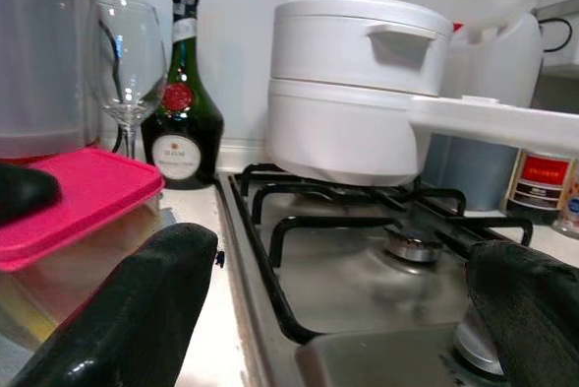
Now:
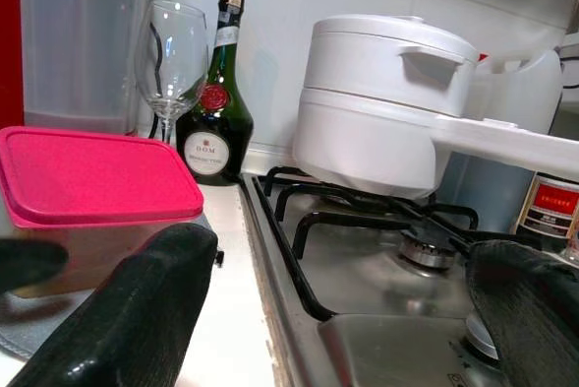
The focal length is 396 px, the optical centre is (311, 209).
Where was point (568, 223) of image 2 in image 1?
[558, 193]
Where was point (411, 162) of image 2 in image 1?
[390, 149]
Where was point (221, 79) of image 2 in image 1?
[184, 76]
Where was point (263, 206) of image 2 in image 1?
[240, 208]
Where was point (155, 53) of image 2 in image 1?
[111, 54]
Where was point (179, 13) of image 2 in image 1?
[126, 9]
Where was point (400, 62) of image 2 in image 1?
[369, 43]
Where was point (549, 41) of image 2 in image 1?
[525, 4]
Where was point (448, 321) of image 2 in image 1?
[438, 329]
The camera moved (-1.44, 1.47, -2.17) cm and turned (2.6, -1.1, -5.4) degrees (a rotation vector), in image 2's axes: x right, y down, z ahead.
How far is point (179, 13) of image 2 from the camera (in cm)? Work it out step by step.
Same point in image 1: (126, 9)
Lens distortion: small
Corrected for the turn = (126, 9) rotated by (-2.6, 1.1, 5.4) degrees = (157, 17)
Parallax in x = 157 - 179 = -22 px
Pixels from centre = 157 - 311 = -154 px
Depth = (focal length × move right - pixels from centre × move ahead) / parallax = (396 × (-1.44) - (-154) × (-2.17)) / (-22) = (-570.24 - 334.18) / (-22) = -904.42 / (-22) = 41.1 cm
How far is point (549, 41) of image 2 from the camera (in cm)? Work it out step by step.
Same point in image 1: (525, 4)
Lens distortion: small
Corrected for the turn = (525, 4) rotated by (-2.6, 1.1, 5.4) degrees = (548, 45)
Parallax in y = 45 - 41 = 4 px, too small to triangulate
Depth ≈ 70.7 cm
